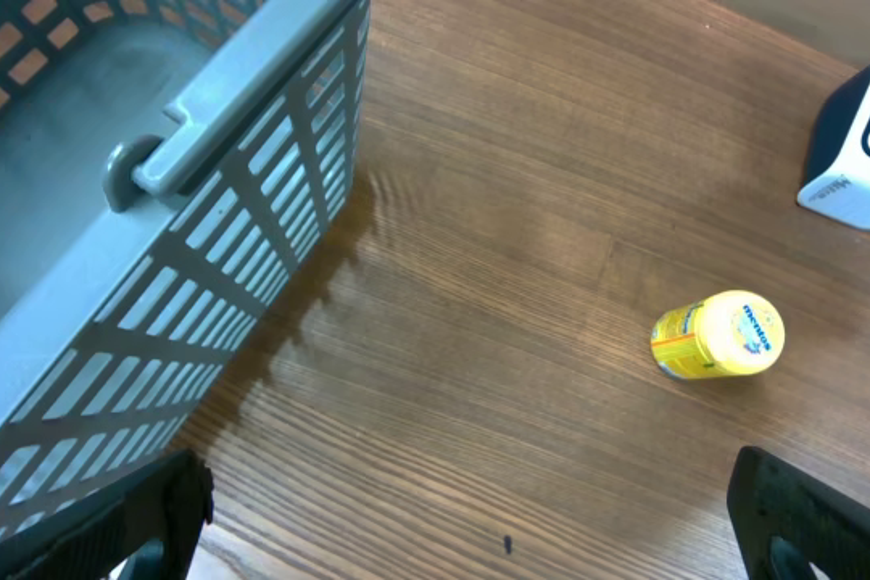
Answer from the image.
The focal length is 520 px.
The lateral and vertical move bringing the gripper in line with the basket seen at x=155, y=147 is 7.6cm left and 4.8cm up.
To reach the yellow tub seen at x=717, y=337, the hand has to go right.
In camera coordinates, the yellow tub seen at x=717, y=337 has a depth of 34.3cm.
